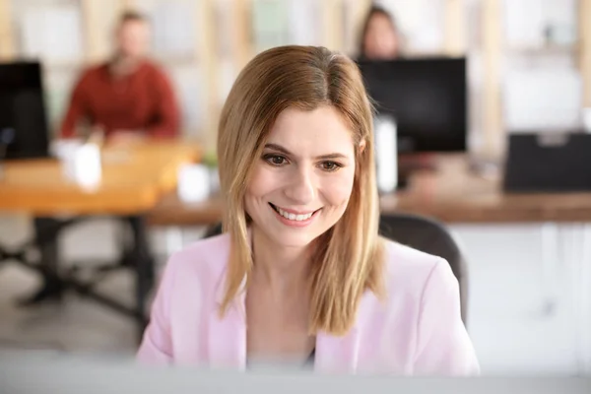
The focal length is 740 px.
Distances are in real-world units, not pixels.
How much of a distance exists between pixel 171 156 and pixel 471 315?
6.14 ft

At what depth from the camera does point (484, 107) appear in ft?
11.7

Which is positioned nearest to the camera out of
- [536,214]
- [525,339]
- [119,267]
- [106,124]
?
[525,339]

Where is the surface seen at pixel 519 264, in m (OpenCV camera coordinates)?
(0.81, 0.24, 2.66)

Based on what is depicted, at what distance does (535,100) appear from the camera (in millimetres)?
3529

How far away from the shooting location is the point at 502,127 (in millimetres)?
3512

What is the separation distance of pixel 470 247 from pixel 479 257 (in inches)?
1.8

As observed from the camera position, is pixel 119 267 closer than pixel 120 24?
Yes

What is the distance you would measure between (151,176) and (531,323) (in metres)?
1.13

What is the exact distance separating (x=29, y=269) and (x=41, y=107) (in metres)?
1.06

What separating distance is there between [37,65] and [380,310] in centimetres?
161

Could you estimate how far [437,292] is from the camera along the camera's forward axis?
2.09 feet

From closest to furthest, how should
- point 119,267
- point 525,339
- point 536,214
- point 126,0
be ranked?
point 525,339
point 536,214
point 119,267
point 126,0

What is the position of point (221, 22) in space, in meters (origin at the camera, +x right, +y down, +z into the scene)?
(-0.37, -0.88, 3.71)

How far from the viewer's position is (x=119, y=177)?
2.14 metres

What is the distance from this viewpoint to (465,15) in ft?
11.6

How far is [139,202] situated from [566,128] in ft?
3.63

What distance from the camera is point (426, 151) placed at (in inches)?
75.2

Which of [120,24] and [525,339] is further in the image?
[120,24]

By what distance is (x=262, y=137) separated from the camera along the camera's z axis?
21.1 inches

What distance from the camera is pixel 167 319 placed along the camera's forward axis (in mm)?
669

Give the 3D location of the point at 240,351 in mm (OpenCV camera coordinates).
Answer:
(-43, 122, 581)

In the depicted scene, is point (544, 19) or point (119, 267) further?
point (544, 19)
